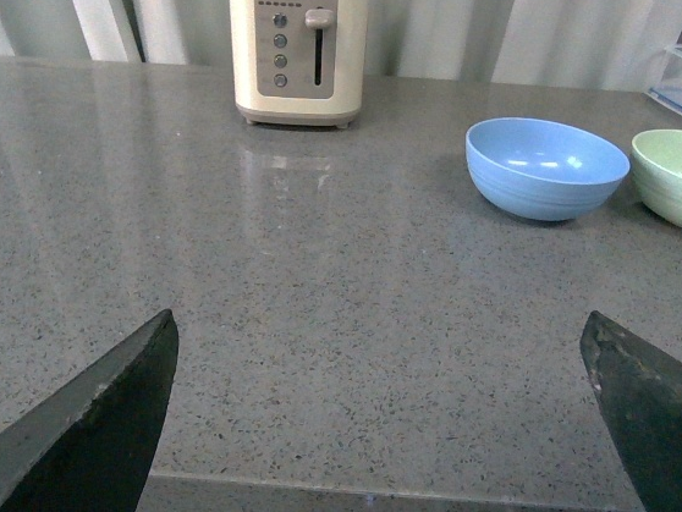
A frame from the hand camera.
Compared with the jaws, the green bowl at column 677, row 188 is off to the right.
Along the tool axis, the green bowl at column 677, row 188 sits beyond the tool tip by 0.274 metres.
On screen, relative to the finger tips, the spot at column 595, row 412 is lower.
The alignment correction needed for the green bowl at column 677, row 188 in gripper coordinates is 0.273 metres to the right and 0.099 metres down.
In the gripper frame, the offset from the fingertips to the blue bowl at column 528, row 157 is 0.189 metres to the right, 0.111 metres down and 0.371 metres forward.
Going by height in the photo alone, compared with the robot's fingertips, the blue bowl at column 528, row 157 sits higher.
